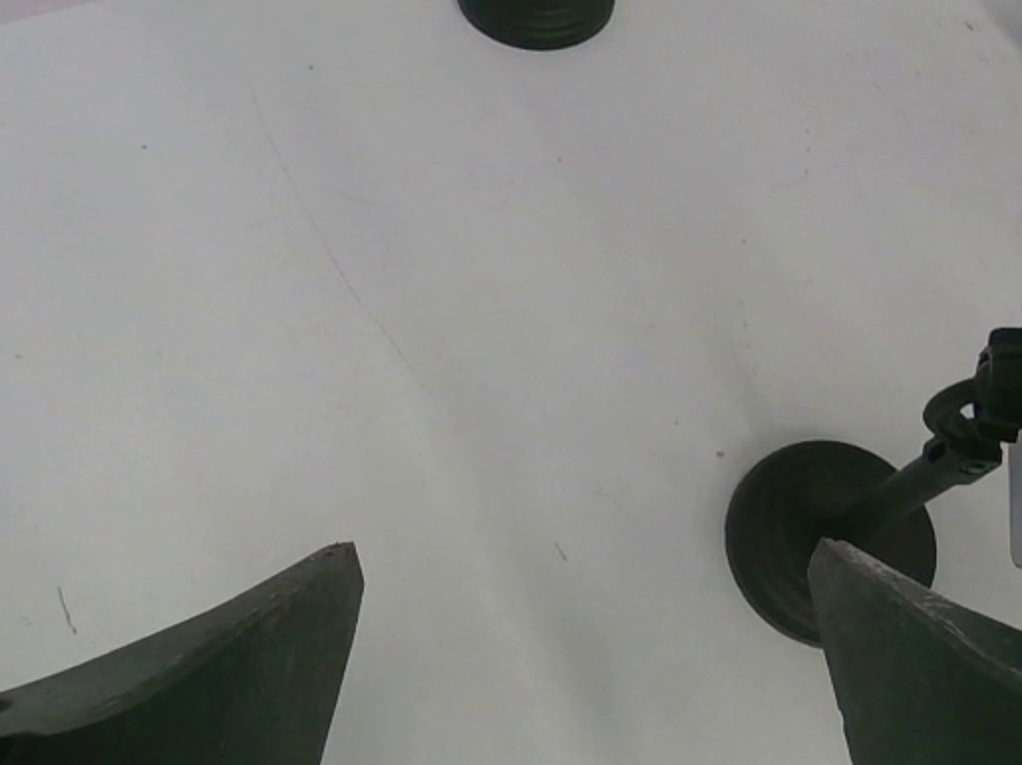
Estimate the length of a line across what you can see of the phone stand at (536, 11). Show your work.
Physical size ≈ 10.3 cm
Endpoints: (462, 11), (611, 11)
Size in the image = 611 − 462 = 149 px
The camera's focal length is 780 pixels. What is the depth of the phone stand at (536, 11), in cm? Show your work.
Depth = focal length × physical size ÷ size in the image = 780 × 10.3 ÷ 149 = 53.9 cm
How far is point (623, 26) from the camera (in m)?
0.55
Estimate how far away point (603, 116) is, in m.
0.51
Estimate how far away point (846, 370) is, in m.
0.46
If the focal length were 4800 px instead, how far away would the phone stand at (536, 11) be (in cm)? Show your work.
Depth = focal length × physical size ÷ size in the image = 4800 × 10.3 ÷ 149 = 331.8 cm
